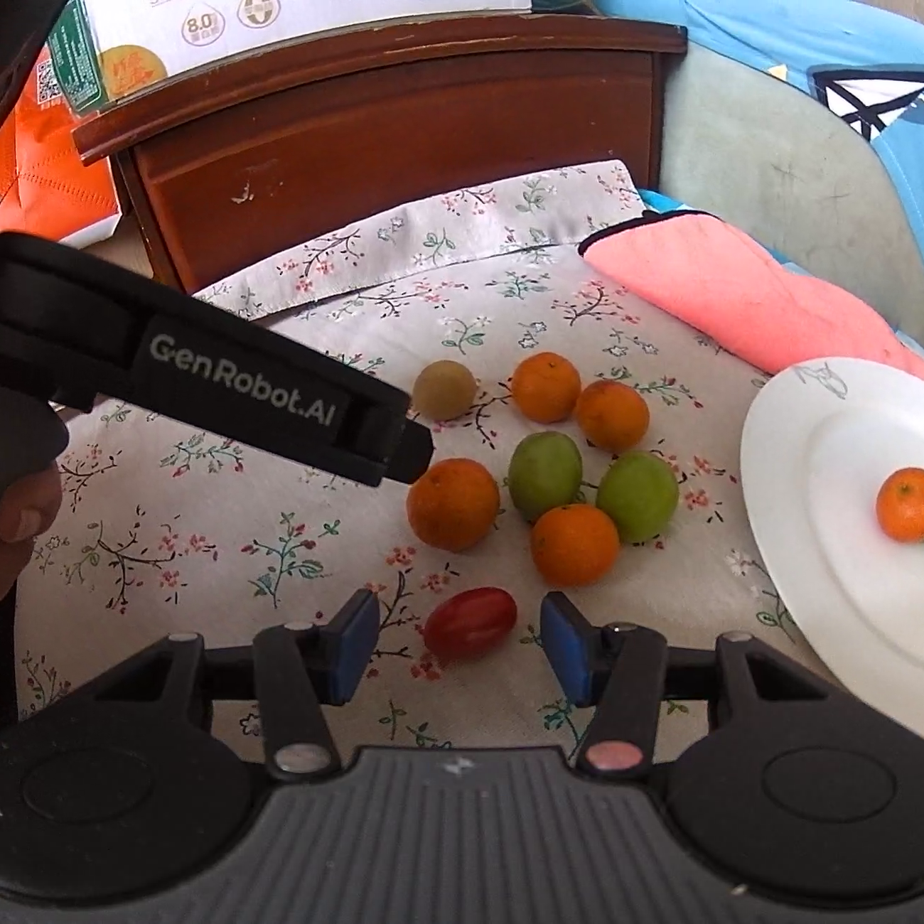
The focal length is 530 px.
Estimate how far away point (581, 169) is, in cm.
38.4
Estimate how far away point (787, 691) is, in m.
0.07
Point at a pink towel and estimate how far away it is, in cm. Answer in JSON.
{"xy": [691, 264], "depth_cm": 28.1}
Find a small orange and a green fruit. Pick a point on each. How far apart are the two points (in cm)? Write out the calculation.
Small orange: pixel (455, 502), depth ≈ 18.2 cm
Green fruit: pixel (636, 495), depth ≈ 17.7 cm
Gap in the image plane ≈ 6.3 cm
Depth gap = 18.2 - 17.7 = 0.5 cm
Total distance = sqrt(gap in the image plane^2 + depth gap^2) = sqrt(6.3^2 + 0.5^2) = 6.3 cm
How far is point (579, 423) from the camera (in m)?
0.22
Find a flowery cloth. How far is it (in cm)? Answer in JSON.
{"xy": [182, 527], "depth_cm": 21.8}
